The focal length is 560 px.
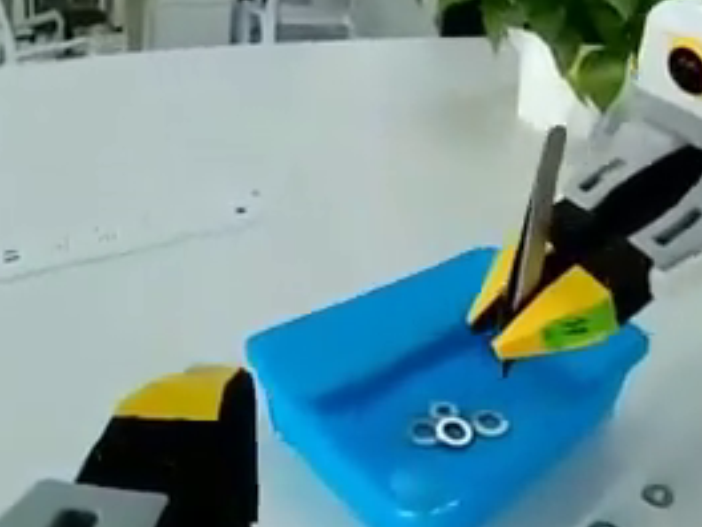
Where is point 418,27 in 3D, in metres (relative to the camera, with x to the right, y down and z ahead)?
(0.358, -1.353, 3.037)

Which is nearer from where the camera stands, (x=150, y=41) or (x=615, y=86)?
(x=615, y=86)

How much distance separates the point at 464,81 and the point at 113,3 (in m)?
3.07

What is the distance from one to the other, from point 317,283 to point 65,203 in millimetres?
242

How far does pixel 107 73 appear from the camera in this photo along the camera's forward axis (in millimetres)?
790

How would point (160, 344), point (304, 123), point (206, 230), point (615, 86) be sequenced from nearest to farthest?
point (160, 344)
point (206, 230)
point (615, 86)
point (304, 123)

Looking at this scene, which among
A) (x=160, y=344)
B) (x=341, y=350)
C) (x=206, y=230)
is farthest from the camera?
(x=206, y=230)

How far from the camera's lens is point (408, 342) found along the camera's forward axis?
1.059ft

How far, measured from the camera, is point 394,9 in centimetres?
296.4

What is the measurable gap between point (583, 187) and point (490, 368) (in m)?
0.13

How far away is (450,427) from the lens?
0.28m

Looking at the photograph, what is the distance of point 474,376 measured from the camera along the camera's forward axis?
314mm

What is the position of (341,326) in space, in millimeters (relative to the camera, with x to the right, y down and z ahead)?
(-6, 32, 288)

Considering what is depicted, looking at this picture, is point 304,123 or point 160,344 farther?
point 304,123

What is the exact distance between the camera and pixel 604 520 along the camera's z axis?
0.738ft

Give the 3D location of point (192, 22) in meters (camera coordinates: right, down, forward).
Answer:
(-0.792, -1.033, 2.379)

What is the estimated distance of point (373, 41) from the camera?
1128 mm

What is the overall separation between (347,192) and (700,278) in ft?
1.03

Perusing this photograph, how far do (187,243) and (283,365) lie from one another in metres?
0.18

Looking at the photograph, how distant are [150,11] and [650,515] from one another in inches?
104.46

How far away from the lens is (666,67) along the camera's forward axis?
0.627 ft

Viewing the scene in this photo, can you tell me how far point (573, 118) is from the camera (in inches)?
26.26

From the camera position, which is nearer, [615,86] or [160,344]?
[160,344]
